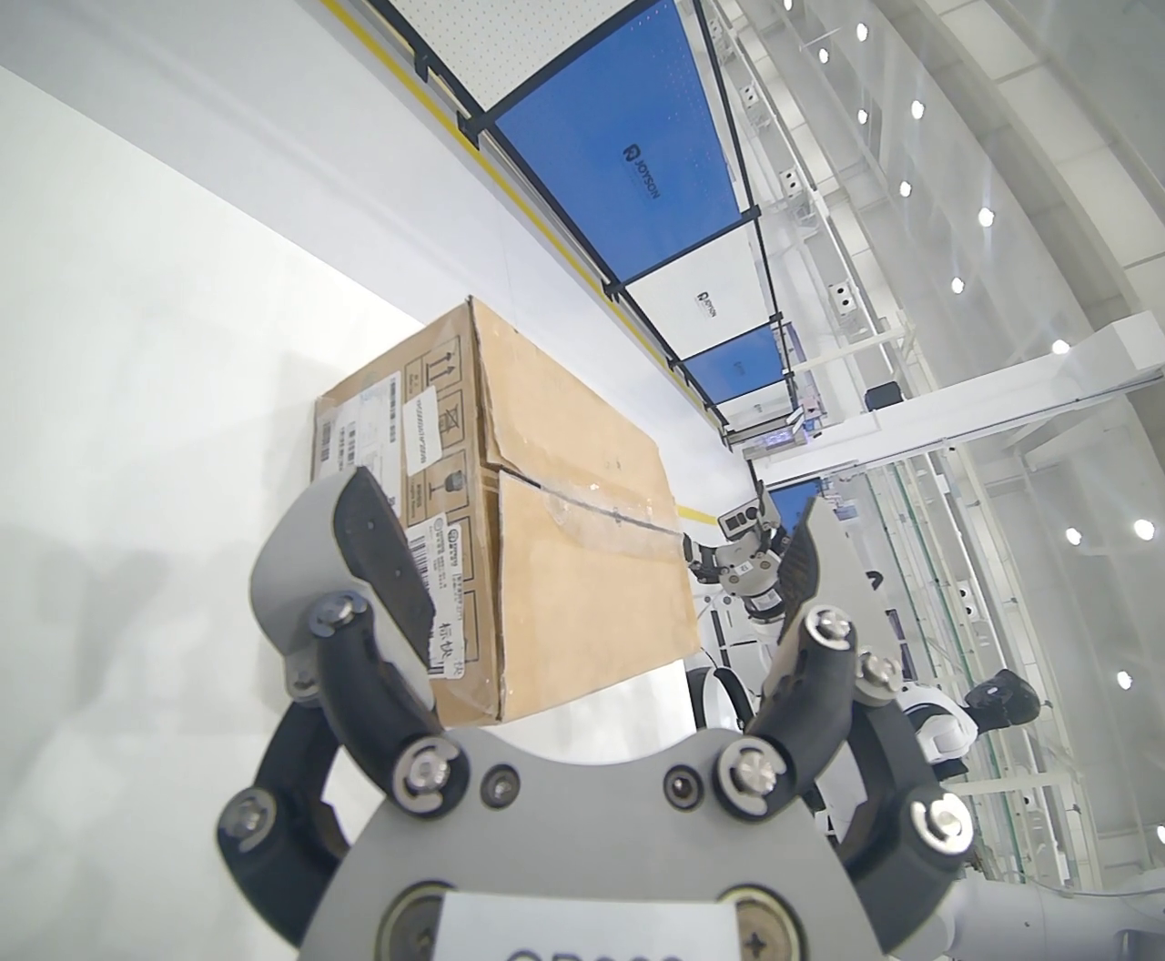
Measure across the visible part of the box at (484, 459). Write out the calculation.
True size ≈ 25.5 cm
Endpoints: (417, 332), (603, 686)
Size in pixels = sqrt((603 - 417)^2 + (686 - 332)^2) = 400 px
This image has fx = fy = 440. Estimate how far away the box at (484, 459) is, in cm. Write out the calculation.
Depth = focal length * true size / size in pixels = 440 * 25.5 / 400 = 28.1 cm
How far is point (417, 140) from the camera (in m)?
1.614
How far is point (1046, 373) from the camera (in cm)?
465.8
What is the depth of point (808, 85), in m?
5.621
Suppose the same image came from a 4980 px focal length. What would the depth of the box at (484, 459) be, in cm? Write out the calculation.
Depth = focal length * true size / size in pixels = 4980 * 25.5 / 400 = 317.5 cm
